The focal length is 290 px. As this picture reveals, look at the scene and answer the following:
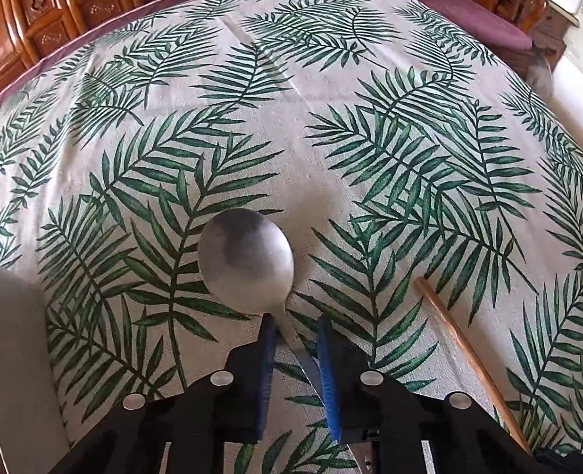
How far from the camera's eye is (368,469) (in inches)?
3.81

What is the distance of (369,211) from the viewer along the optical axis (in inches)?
5.97

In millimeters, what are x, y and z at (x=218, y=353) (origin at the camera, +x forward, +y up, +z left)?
(122, -53, 34)

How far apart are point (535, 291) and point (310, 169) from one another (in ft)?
0.52

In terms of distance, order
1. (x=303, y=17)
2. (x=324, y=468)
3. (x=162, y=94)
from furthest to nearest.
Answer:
(x=303, y=17) > (x=162, y=94) > (x=324, y=468)

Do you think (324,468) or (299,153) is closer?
(324,468)

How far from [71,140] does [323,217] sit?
0.23 meters

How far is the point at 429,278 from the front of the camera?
0.445ft

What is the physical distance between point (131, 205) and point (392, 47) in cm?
27.0

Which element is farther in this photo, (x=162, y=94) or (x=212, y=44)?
(x=212, y=44)

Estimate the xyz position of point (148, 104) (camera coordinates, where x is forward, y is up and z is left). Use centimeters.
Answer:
(19.9, 10.9, 11.6)

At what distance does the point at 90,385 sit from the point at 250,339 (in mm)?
96

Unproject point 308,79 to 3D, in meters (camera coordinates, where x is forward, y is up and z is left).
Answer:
(0.203, 0.124, -0.013)

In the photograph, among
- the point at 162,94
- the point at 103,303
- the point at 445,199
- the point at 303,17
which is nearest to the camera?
the point at 103,303

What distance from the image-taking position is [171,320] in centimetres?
12.9

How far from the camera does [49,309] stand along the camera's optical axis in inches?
5.09

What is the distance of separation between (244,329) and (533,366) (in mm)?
164

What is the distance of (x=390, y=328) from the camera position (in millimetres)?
126

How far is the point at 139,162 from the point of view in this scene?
172 millimetres

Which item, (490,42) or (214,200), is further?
(490,42)

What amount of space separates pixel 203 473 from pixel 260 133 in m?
0.18

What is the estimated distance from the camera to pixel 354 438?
2.37 inches

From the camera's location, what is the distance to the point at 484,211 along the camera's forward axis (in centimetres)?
15.2
